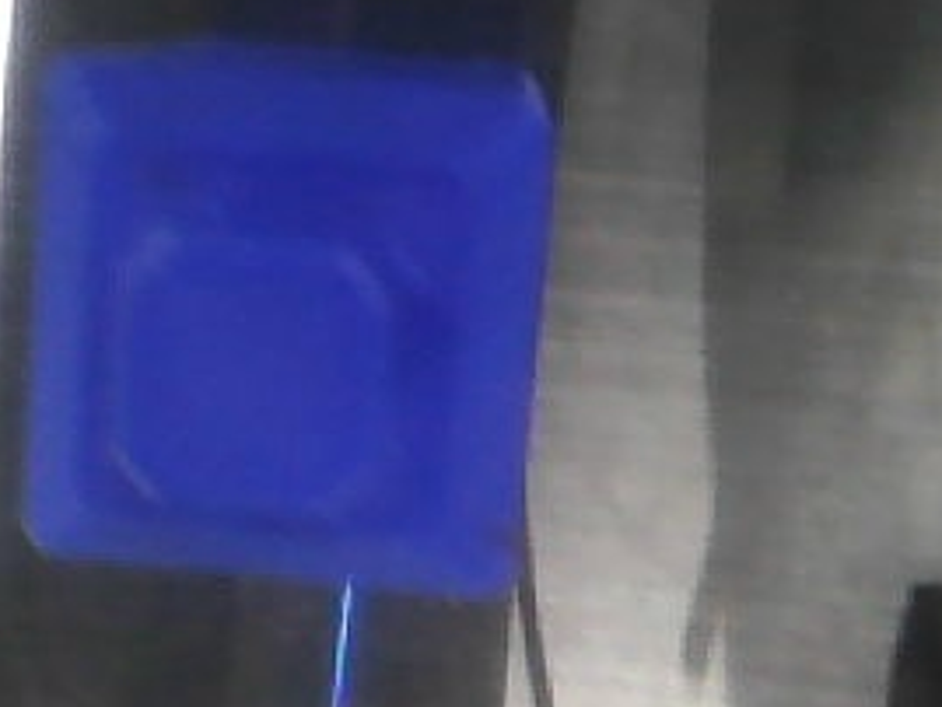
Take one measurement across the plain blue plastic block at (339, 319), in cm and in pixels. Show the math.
True span ~ 4.5 cm
Endpoints: (35, 297), (538, 334)
Apparent span = sqrt((538 - 35)**2 + (334 - 297)**2) = 504 px
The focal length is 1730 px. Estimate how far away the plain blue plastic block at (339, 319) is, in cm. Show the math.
Depth = focal length * true span / apparent span = 1730 * 4.5 / 504 = 15.4 cm
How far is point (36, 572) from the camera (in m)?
0.23
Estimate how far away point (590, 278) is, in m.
0.22
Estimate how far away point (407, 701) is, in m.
0.23
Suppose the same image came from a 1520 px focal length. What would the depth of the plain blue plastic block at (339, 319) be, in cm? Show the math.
Depth = focal length * true span / apparent span = 1520 * 4.5 / 504 = 13.6 cm
